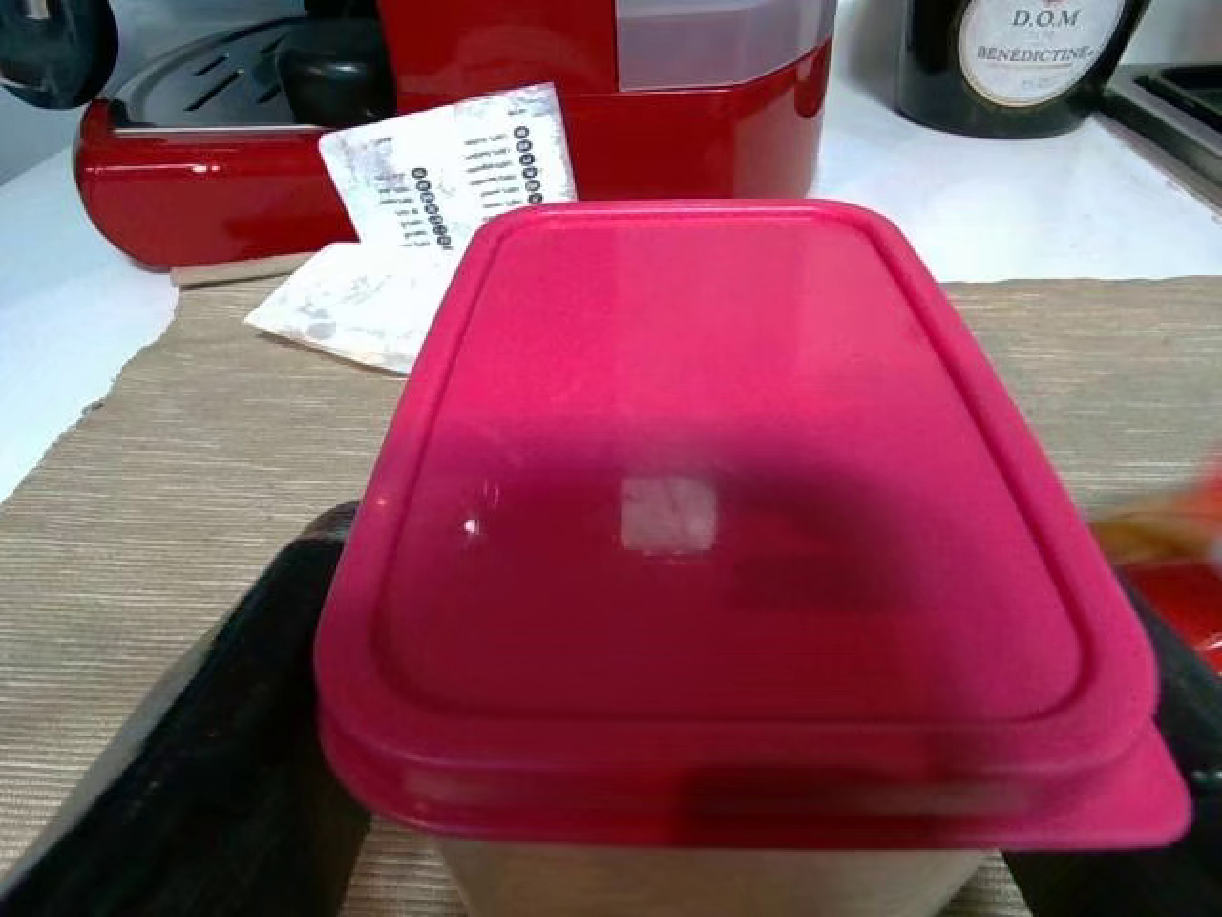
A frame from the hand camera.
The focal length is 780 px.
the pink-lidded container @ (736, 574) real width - 6.1 cm.
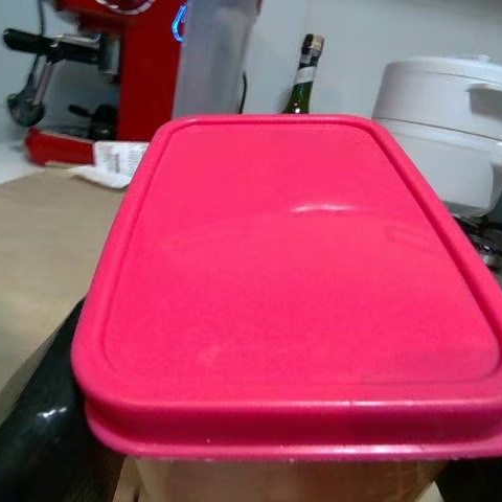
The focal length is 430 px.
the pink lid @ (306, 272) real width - 6.1 cm.
